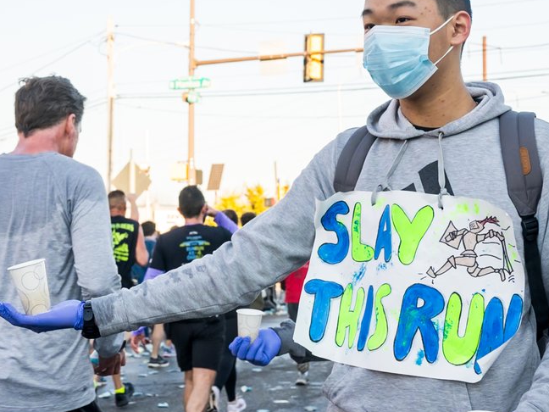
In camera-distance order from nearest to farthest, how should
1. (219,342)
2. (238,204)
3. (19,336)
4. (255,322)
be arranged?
(255,322) < (19,336) < (219,342) < (238,204)

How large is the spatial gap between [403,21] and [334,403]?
96 centimetres

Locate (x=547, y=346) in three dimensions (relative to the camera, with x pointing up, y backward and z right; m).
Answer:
(-0.31, -2.11, 0.61)

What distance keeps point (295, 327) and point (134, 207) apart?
61.8ft

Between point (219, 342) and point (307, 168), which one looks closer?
point (307, 168)

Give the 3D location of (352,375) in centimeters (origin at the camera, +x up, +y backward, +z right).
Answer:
(-41, -229, 19)

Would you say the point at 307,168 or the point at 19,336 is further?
the point at 19,336

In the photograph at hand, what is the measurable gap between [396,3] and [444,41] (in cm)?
16

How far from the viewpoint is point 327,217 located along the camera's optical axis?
2471mm

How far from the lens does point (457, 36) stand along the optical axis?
2430mm

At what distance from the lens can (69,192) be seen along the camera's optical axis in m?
3.73

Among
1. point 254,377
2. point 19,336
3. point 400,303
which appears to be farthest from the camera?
point 254,377

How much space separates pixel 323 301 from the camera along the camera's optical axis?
243cm

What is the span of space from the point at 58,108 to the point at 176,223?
837 inches

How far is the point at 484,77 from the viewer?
43169mm

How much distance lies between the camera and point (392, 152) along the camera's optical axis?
2406mm

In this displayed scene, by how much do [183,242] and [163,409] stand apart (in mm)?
2584

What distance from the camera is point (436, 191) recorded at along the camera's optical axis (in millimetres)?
2295

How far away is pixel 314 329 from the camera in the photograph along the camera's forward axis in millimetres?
2429

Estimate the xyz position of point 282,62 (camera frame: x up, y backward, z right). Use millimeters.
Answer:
(3334, -21970, 187)

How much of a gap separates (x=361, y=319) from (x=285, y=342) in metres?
0.29

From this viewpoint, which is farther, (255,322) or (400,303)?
(255,322)

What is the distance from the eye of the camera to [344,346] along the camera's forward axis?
2322 millimetres
